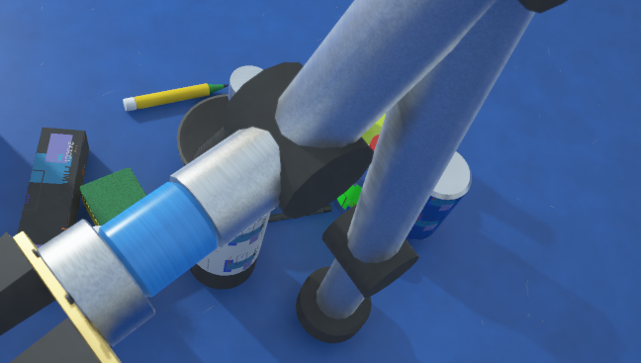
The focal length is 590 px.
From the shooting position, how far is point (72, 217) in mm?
634

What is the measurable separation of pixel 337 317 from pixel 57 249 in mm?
390

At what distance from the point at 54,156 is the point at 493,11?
1.805ft

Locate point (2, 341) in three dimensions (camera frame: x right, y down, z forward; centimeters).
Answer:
(-30.8, 15.5, 57.7)

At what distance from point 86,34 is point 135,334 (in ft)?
1.36

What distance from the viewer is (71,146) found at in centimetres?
65.8

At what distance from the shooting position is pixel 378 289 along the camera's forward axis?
1.723 feet

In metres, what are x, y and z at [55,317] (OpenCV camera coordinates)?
(-0.266, 0.137, 0.599)

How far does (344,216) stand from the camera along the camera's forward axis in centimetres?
51.0

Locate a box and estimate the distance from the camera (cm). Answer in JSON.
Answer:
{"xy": [54, 184], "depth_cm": 63.1}

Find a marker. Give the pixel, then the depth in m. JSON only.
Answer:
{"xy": [170, 96], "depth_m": 0.752}

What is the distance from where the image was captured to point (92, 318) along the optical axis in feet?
0.85

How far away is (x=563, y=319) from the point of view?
0.72 meters

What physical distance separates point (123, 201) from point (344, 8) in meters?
0.48

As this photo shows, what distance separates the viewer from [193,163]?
0.31 metres

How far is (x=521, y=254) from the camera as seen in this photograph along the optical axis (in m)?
0.76
